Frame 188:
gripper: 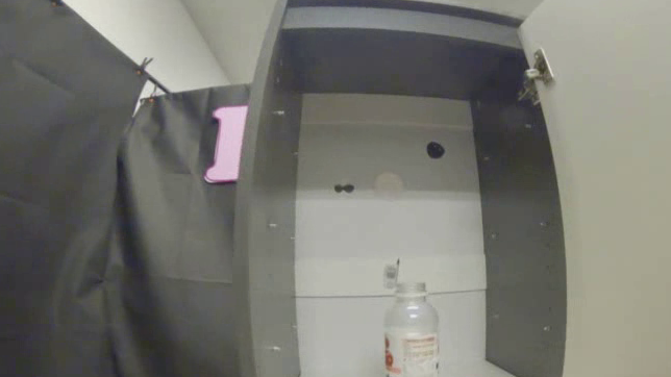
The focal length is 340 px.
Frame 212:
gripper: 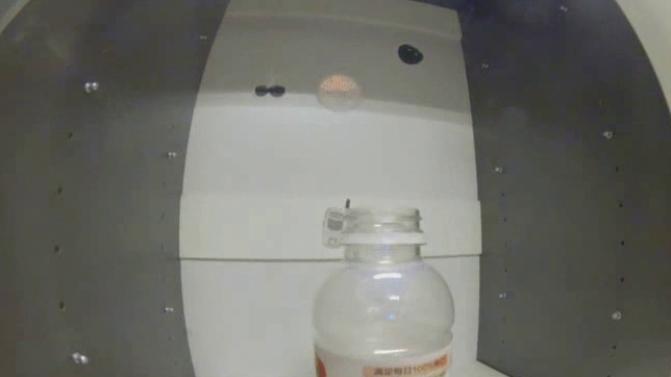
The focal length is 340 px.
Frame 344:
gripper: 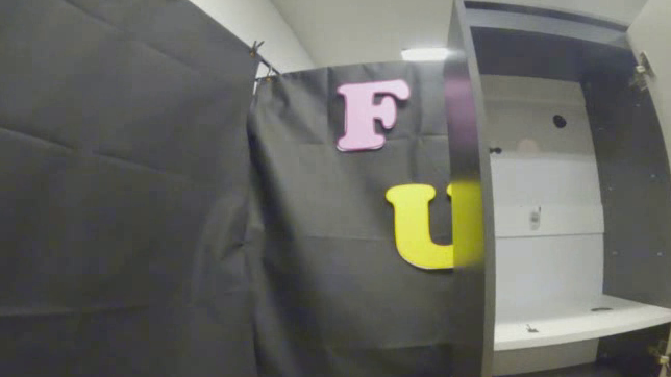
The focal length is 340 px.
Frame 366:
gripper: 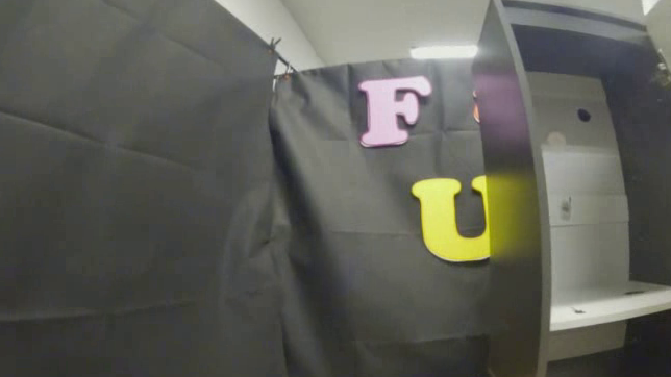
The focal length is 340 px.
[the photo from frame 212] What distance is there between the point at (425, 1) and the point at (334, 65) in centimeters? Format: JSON {"answer_cm": 6.8}
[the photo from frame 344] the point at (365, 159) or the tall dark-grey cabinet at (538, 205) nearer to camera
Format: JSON {"answer": "tall dark-grey cabinet at (538, 205)"}
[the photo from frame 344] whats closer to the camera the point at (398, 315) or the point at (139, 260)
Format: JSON {"answer": "point at (139, 260)"}
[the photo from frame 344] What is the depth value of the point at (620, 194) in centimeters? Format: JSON {"answer_cm": 12.8}
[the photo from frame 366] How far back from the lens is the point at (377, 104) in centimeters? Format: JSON {"answer_cm": 30.9}
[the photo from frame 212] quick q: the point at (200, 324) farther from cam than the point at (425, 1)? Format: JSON {"answer": false}
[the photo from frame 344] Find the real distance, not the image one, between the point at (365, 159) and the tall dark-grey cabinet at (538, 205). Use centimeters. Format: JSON {"answer_cm": 16.0}
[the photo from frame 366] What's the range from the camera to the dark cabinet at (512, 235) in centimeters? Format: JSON {"answer_cm": 12.6}
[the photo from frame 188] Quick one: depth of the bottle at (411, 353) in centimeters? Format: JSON {"answer_cm": 8.4}
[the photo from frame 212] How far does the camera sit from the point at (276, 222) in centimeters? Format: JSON {"answer_cm": 10.5}
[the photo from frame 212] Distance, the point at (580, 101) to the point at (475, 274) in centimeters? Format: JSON {"answer_cm": 7.7}
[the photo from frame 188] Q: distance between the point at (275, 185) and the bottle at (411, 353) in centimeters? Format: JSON {"answer_cm": 8.1}
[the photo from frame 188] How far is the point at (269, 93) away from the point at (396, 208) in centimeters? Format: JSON {"answer_cm": 10.3}
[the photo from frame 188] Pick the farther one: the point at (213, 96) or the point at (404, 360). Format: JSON {"answer": "point at (213, 96)"}
